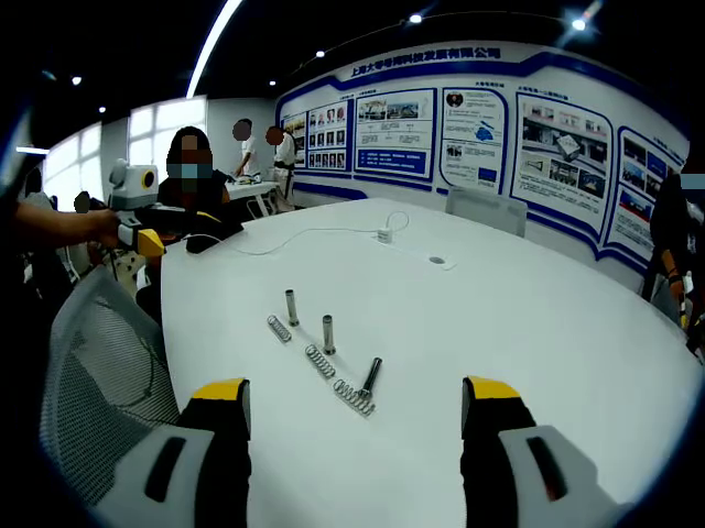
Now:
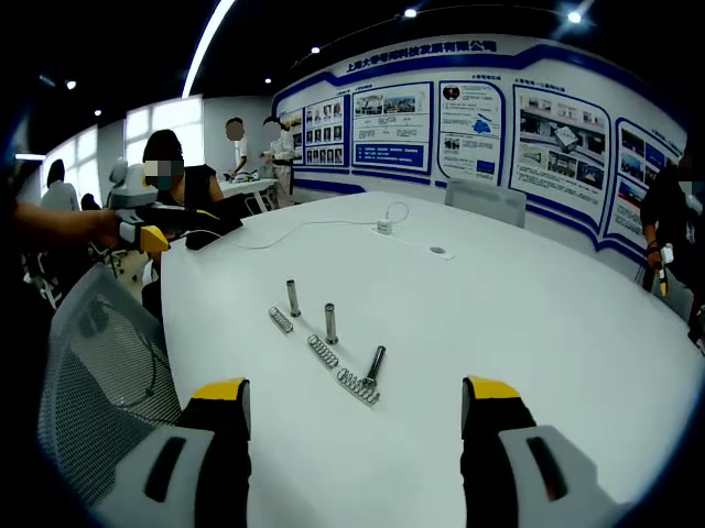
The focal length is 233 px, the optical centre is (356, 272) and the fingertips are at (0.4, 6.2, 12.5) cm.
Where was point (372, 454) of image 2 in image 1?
[367, 463]
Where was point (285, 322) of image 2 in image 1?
[284, 331]
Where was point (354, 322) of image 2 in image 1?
[351, 332]
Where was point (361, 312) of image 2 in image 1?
[359, 322]
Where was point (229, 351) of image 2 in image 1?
[228, 358]
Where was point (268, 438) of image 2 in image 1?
[267, 444]
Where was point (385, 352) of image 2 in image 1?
[381, 364]
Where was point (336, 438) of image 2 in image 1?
[332, 447]
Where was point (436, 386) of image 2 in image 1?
[433, 397]
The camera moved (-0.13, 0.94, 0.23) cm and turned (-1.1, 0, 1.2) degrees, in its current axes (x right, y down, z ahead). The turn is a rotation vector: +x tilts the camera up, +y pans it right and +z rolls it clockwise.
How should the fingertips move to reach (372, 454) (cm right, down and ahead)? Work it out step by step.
Match in image 1: (367, 463)
Lens distortion: too large to triangulate
Depth ~ 16.2 cm
Right of the camera ~ 1.5 cm
Down from the camera ~ 16.5 cm
From the fingertips = (right, down, depth) - fingertips = (1.5, 16.5, 16.2) - (0.4, 6.2, 12.5) = (1.1, 10.3, 3.7) cm
Between the fingers? no
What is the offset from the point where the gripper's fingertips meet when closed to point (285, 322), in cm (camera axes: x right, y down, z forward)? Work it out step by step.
Match in image 1: (284, 331)
Lens distortion: small
Without the rotation = (284, 331) rotated by (1.1, 0, -1.2) degrees = (286, 328)
Disparity in y = 328 - 322 = 6 px, too small to triangulate
Depth ~ 31.3 cm
Right of the camera ~ -10.0 cm
Down from the camera ~ 7.1 cm
From the fingertips = (right, down, depth) - fingertips = (-10.0, 7.1, 31.3) - (0.4, 6.2, 12.5) = (-10.4, 0.9, 18.8) cm
Between the fingers? no
